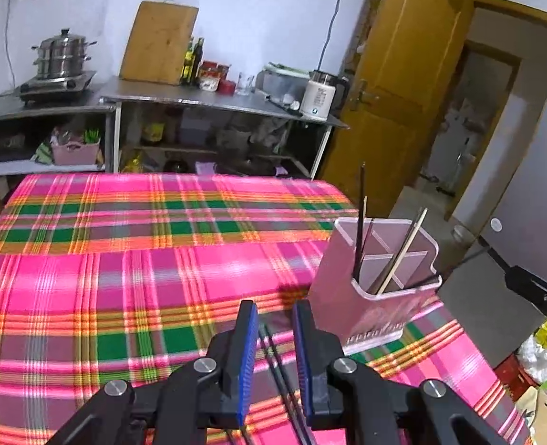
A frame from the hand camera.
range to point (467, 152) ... 340.2 cm
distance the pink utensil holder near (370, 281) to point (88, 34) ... 166.3 cm
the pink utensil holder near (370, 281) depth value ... 34.5 cm
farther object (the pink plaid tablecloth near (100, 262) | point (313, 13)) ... Point (313, 13)
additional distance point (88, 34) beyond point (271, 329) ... 70.8 cm
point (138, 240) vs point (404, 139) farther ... Point (404, 139)
